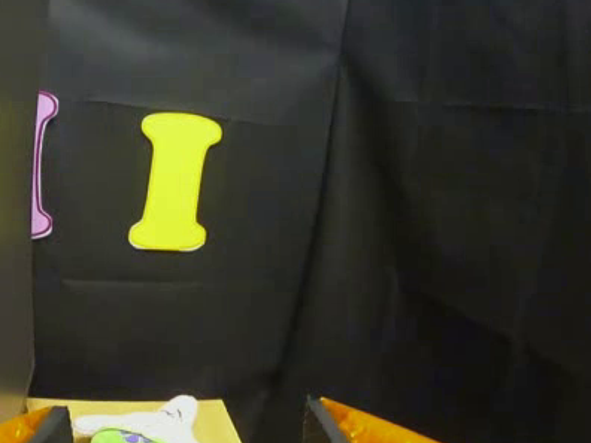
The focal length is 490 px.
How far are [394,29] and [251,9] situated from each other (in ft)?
1.00

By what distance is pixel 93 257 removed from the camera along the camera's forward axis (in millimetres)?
876

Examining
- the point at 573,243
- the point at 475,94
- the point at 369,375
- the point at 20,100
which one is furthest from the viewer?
the point at 369,375

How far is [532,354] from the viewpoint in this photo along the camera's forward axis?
61.9 cm

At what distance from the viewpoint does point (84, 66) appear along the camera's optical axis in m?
0.78

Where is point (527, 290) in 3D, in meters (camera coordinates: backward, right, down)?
(-0.646, 0.347, 0.115)

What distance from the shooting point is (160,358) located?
100.8 cm

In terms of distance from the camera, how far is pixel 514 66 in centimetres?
67.6

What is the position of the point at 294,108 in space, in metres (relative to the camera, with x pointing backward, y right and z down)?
(-1.020, 0.005, -0.278)

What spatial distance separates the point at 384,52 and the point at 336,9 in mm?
194

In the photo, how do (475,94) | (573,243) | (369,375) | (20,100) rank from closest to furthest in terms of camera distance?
(20,100)
(573,243)
(475,94)
(369,375)

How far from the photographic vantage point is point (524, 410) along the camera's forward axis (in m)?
0.61

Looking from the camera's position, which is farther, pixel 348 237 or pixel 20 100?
pixel 348 237

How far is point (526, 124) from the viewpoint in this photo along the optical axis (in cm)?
66.2

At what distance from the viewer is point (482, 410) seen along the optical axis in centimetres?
67.7

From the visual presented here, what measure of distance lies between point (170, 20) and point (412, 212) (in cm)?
62.1

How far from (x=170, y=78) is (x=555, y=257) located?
75.9 cm

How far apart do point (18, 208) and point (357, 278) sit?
0.74m

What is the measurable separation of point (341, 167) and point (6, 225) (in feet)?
2.40

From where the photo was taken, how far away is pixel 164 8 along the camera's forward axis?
0.83 meters

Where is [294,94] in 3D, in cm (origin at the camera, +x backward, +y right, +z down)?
(-101.3, 0.6, -31.0)

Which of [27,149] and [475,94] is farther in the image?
[475,94]

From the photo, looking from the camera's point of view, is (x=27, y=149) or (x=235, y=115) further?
(x=235, y=115)
